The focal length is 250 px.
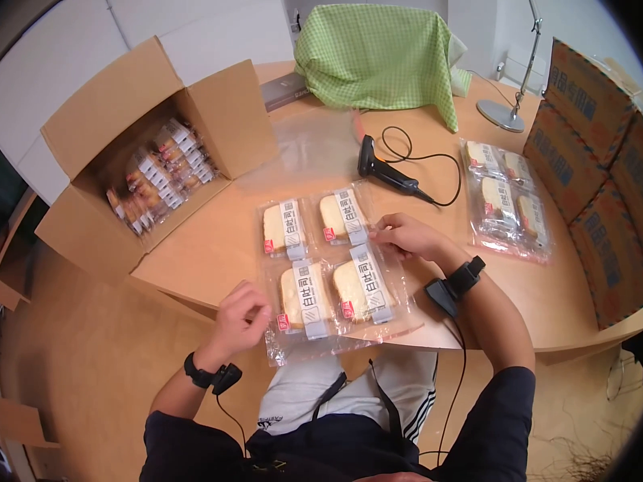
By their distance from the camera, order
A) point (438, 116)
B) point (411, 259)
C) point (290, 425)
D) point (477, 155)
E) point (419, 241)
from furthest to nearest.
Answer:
point (438, 116) > point (477, 155) > point (290, 425) > point (411, 259) > point (419, 241)

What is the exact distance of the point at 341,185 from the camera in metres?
0.520

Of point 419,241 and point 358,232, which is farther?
point 358,232

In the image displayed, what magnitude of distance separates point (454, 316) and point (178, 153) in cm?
62.9

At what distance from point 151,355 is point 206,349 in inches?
43.18

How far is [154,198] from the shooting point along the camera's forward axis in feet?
1.579

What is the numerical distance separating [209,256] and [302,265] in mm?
203

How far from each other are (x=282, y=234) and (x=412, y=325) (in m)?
0.280

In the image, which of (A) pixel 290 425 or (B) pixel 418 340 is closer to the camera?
(B) pixel 418 340

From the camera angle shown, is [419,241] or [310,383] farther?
[310,383]

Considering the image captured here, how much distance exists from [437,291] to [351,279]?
140 millimetres

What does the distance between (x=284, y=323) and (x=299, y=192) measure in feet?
0.936

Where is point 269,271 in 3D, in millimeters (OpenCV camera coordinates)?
(-93, 56, 439)

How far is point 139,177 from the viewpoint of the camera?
43.3cm

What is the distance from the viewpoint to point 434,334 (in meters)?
0.352

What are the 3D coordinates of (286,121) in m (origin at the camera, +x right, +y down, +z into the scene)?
(-0.102, -0.360, 0.676)

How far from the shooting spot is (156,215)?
52.1 cm

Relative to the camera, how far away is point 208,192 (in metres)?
0.558

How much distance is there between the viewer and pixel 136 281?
3.869 ft

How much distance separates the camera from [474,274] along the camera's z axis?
11.99 inches

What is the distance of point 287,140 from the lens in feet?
2.053

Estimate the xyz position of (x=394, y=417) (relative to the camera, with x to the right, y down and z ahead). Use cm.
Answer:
(16.1, 37.0, 40.8)

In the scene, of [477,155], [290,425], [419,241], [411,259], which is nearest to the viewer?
[419,241]
